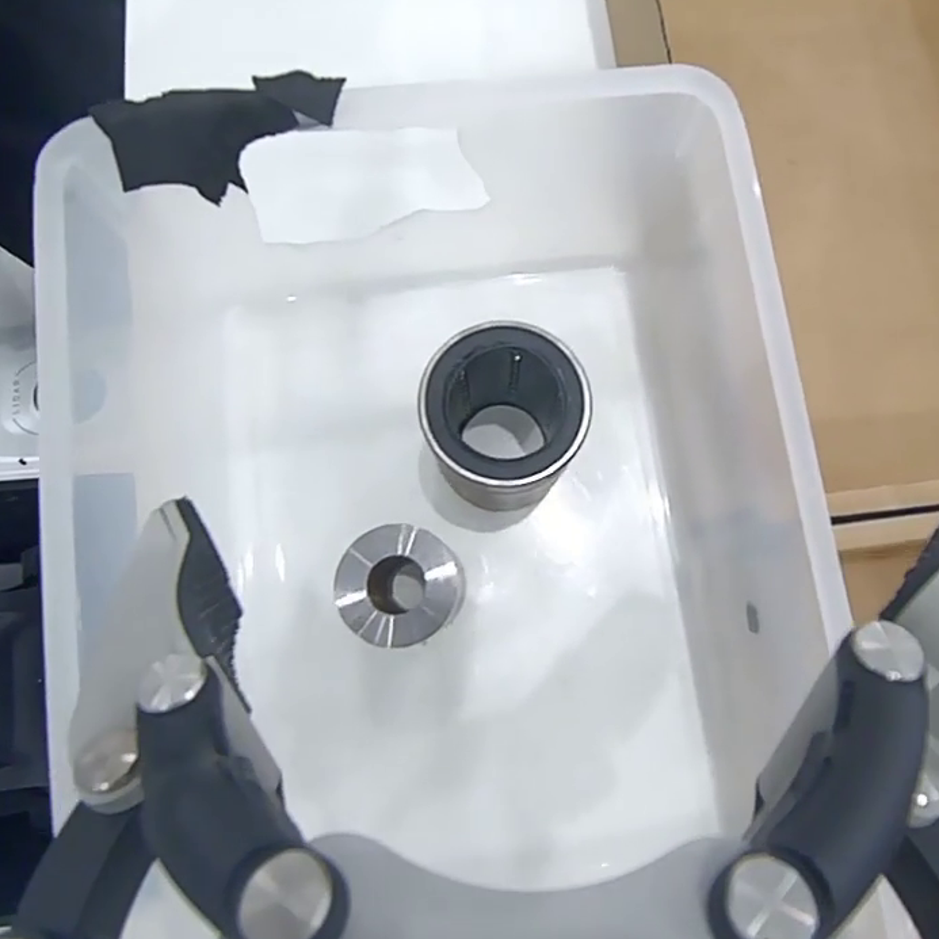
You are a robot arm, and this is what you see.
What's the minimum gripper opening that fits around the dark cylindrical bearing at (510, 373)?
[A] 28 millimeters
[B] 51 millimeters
[B] 51 millimeters
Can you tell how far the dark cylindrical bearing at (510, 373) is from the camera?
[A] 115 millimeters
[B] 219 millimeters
[B] 219 millimeters
